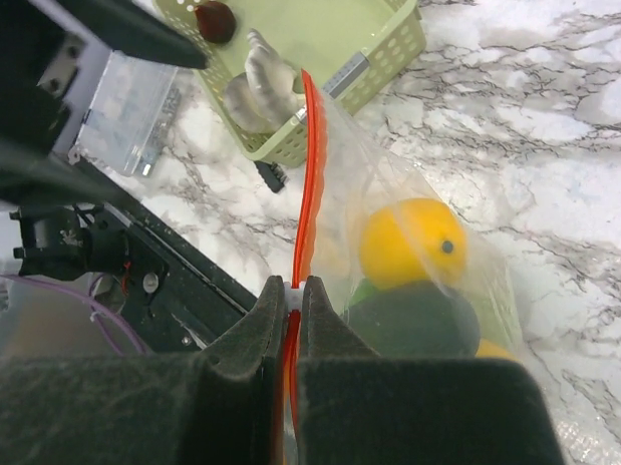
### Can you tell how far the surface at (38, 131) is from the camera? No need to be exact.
The distance from the camera to the surface at (38, 131) is 8 inches.

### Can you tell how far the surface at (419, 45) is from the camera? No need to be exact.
The distance from the camera to the surface at (419, 45) is 15 inches.

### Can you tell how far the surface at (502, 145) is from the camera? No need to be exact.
The distance from the camera to the surface at (502, 145) is 14 inches.

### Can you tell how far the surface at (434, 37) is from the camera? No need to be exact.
The distance from the camera to the surface at (434, 37) is 15 inches.

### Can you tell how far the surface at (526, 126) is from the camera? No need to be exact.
The distance from the camera to the surface at (526, 126) is 13 inches.

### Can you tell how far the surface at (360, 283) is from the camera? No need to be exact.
The distance from the camera to the surface at (360, 283) is 9 inches.

